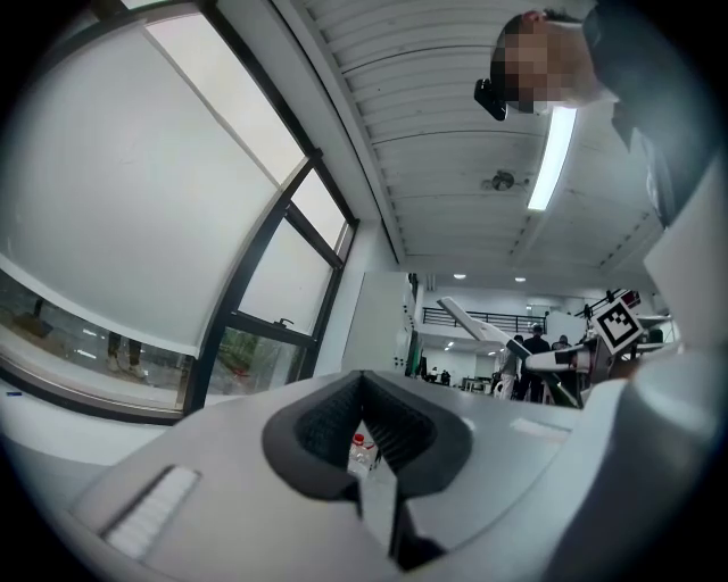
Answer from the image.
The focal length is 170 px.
Looking through the camera, the surface at column 356, row 136 is about 1.13 m away.
A string stretched from the surface at column 261, row 379 to the surface at column 365, row 317 would measure 0.91 m.
The surface at column 438, row 166 has a depth from the camera of 1.37 m.
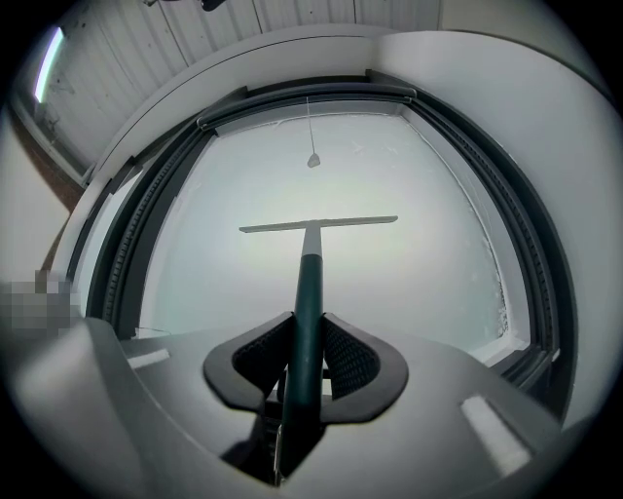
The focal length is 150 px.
Looking through the camera, the surface at column 428, row 168 is about 0.27 m away.
A string stretched from the surface at column 266, row 254 to the surface at column 396, row 150 would measure 0.39 m.
The surface at column 204, row 346 has a depth from the camera of 0.16 m.
